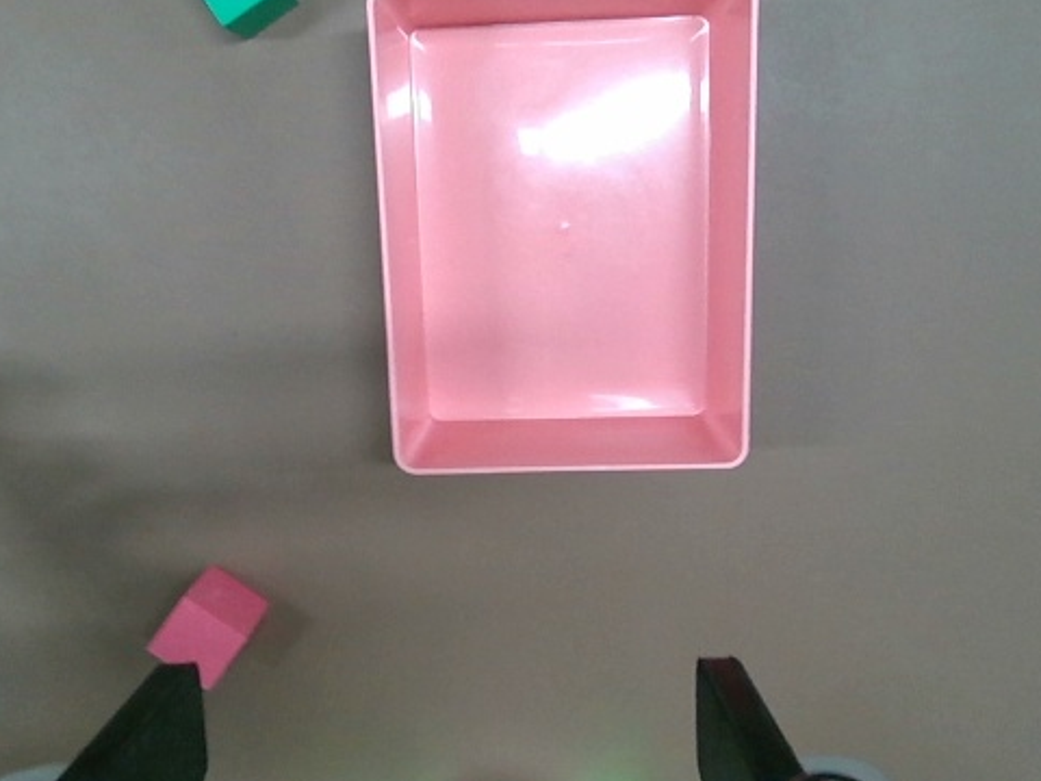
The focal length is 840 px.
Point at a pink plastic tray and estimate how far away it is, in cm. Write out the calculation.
Position in the image: (567, 118)
Edges: (382, 223), (750, 215)
Size in pixels = √((750 - 382)² + (223 - 215)²) = 368 px
Physical size ≈ 24.8 cm
Distance from the camera = focal length × physical size / size in pixels = 840 × 24.8 / 368 = 56.6 cm
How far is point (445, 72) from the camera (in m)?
0.621
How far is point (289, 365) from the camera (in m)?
0.673
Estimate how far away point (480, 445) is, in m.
0.623
